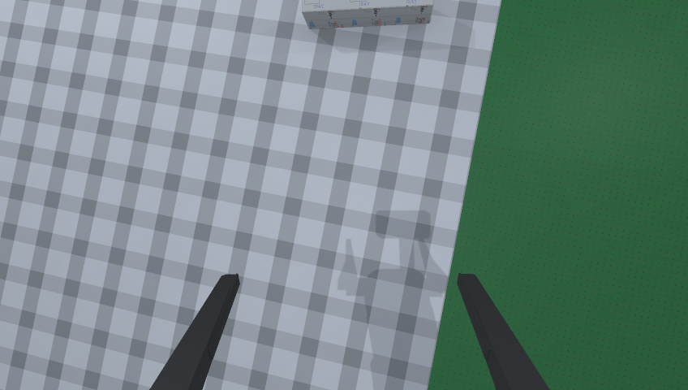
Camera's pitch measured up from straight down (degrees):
7°
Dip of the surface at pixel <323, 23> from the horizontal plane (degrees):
90°
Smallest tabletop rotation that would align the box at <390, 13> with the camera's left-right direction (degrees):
0°
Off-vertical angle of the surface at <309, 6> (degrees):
90°
